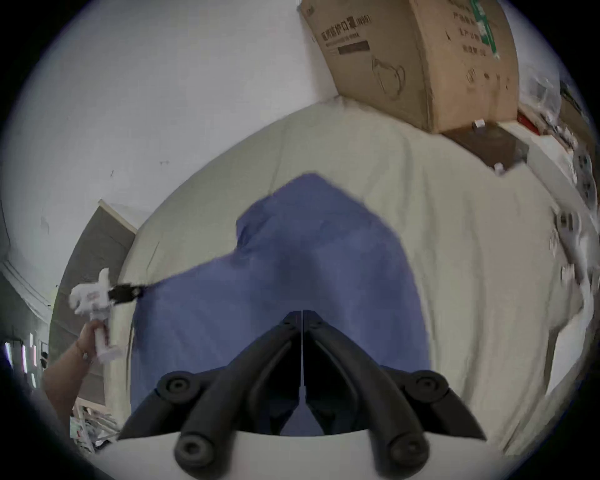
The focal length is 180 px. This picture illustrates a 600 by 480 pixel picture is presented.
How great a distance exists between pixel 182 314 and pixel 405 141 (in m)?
0.560

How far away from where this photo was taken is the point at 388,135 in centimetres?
31.8

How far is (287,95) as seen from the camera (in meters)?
0.628

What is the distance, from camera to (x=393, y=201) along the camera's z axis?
228 mm

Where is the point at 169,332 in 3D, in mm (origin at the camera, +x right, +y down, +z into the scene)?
(-258, 183, 259)

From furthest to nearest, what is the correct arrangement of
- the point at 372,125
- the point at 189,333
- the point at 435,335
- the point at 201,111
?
the point at 201,111 > the point at 372,125 > the point at 189,333 > the point at 435,335

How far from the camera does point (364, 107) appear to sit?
17.91 inches

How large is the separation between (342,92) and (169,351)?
102.9 cm

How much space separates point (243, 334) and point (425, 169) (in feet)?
1.227

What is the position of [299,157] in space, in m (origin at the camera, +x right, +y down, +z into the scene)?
(0.000, -0.197, 0.393)

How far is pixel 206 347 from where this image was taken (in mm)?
213

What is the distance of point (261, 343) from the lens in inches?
2.90

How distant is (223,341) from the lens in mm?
210

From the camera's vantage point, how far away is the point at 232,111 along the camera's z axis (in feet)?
2.061

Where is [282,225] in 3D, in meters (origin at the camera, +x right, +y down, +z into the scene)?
(-0.028, -0.024, 0.280)

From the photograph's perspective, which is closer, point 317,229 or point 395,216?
point 395,216

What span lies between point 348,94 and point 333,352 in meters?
0.838

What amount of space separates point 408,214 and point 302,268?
0.160m

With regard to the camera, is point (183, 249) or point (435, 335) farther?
point (183, 249)

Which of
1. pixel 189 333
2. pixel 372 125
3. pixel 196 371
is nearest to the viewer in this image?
pixel 196 371

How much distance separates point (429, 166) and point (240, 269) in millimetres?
361

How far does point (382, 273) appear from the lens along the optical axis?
18.4 centimetres
